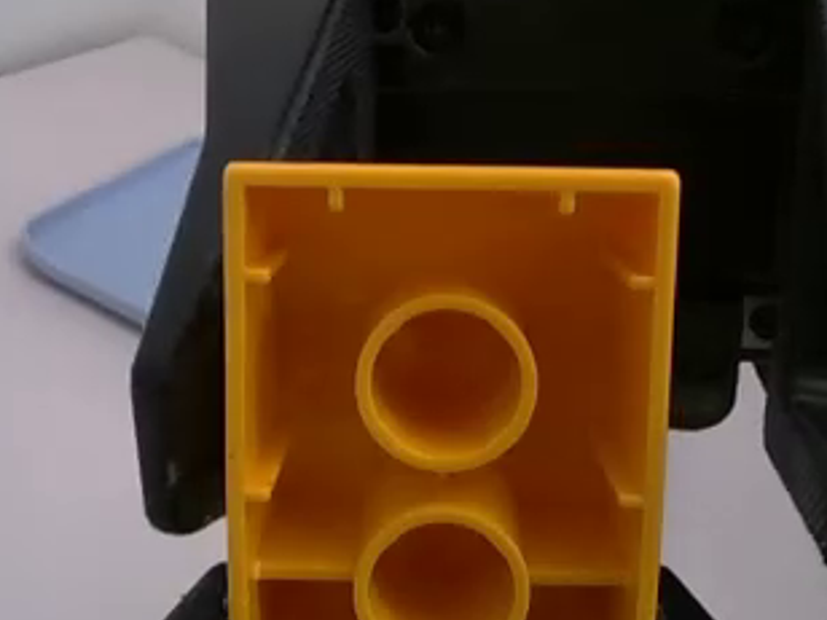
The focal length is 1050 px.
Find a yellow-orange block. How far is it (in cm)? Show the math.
Position in the image: (449, 328)
Edge pixels: (229, 520), (659, 520)
Apparent size = 659 - 229 = 430 px
Real size ≈ 3.2 cm
Depth = focal length × real size / apparent size = 1050 × 3.2 / 430 = 7.8 cm
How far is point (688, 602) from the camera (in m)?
0.083
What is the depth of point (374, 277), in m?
0.081
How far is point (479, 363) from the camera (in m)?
0.083
